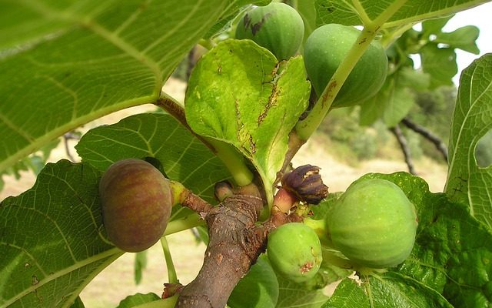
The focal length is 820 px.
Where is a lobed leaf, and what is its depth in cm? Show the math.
Position in the image: (158, 147)
Edge pixels: (88, 132), (229, 175)
Size in the image = sqrt((229 - 88)**2 + (175 - 132)**2) = 147 px
True size ~ 9.0 cm
Depth = focal length * true size / size in the image = 820 * 9.0 / 147 = 50.2 cm
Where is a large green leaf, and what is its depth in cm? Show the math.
Position in the image: (247, 102)
Edge pixels: (214, 48), (283, 161)
Size in the image = sqrt((283 - 214)**2 + (161 - 48)**2) = 132 px
True size ~ 6.9 cm
Depth = focal length * true size / size in the image = 820 * 6.9 / 132 = 42.9 cm
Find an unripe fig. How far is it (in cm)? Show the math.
Position in the image: (134, 204)
Edge pixels: (131, 159), (137, 251)
Size in the image = sqrt((137 - 131)**2 + (251 - 159)**2) = 92 px
True size ~ 4.6 cm
Depth = focal length * true size / size in the image = 820 * 4.6 / 92 = 41.0 cm
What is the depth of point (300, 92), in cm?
44.1
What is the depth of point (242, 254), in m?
0.409
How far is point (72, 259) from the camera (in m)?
0.477
